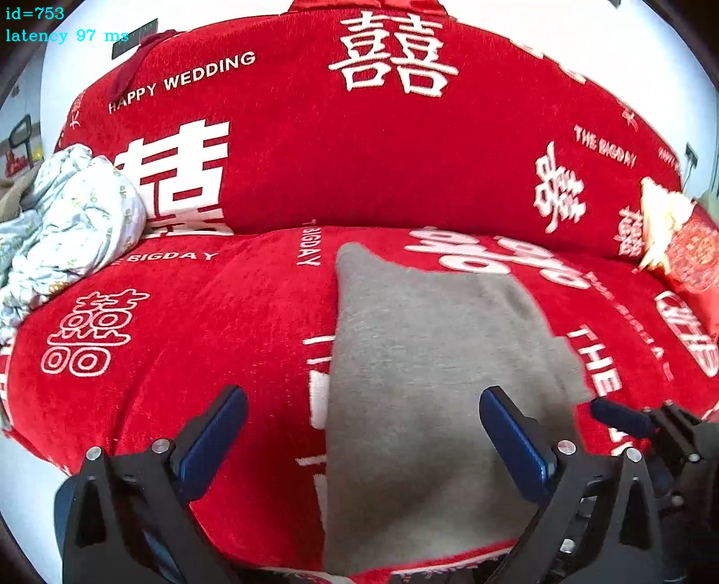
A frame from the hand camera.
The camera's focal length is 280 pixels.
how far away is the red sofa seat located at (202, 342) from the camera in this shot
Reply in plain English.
26.5 cm from the camera.

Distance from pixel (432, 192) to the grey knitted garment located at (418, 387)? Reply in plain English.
My estimate is 43.2 cm.

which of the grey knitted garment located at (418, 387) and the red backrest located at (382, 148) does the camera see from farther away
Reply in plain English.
The red backrest is more distant.

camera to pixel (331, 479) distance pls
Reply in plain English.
13.9 cm.

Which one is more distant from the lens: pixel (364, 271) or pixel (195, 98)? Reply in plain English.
That would be pixel (195, 98).

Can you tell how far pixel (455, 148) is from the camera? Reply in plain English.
The camera is 45.0 cm from pixel (455, 148).

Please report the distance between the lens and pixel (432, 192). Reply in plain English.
49.2 cm or so.

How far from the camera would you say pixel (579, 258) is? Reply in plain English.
About 54.2 cm from the camera.

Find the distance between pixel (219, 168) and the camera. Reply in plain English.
Roughly 46.9 cm.

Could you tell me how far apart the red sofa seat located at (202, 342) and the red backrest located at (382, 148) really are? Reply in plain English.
~43.2 cm

